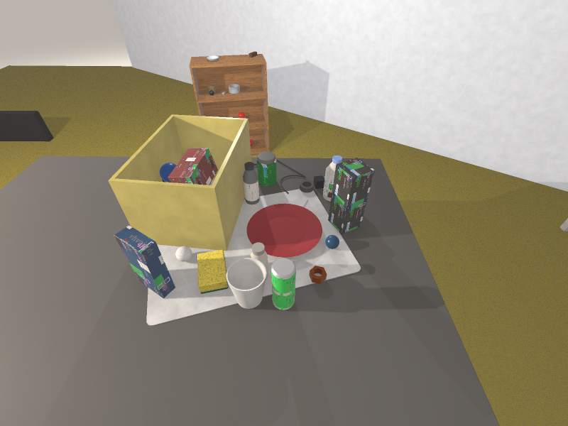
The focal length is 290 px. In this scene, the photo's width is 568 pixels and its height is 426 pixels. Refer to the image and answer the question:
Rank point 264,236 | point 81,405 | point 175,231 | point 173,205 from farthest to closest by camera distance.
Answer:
point 264,236 → point 175,231 → point 173,205 → point 81,405

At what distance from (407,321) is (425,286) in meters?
0.121

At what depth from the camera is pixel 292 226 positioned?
884 millimetres

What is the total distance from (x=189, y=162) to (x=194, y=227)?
178 mm

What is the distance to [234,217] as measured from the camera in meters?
0.874

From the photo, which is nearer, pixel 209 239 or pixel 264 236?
pixel 209 239

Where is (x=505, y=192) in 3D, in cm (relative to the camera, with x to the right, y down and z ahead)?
(176.5, -16.7, 231.2)

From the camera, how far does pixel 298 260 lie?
0.792m

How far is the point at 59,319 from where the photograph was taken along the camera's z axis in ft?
2.183

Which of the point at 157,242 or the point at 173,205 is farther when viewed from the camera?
the point at 157,242

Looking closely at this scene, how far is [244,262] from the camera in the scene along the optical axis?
2.226 ft

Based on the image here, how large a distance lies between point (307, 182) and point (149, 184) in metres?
0.535

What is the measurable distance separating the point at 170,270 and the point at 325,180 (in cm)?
54.1

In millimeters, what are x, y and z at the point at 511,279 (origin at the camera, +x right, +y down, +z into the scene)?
(1331, 388, 1694)

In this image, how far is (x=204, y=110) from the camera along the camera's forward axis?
2609mm

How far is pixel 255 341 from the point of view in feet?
2.061

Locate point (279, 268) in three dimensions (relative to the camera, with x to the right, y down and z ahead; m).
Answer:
(-0.010, 0.115, 0.607)

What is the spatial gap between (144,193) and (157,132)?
10.33 inches

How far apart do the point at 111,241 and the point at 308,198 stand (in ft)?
2.027

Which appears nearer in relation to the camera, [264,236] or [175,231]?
[175,231]

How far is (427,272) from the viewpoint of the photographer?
0.766m

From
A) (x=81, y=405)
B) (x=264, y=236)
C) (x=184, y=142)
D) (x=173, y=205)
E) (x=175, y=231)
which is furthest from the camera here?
(x=184, y=142)

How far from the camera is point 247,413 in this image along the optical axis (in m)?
0.531
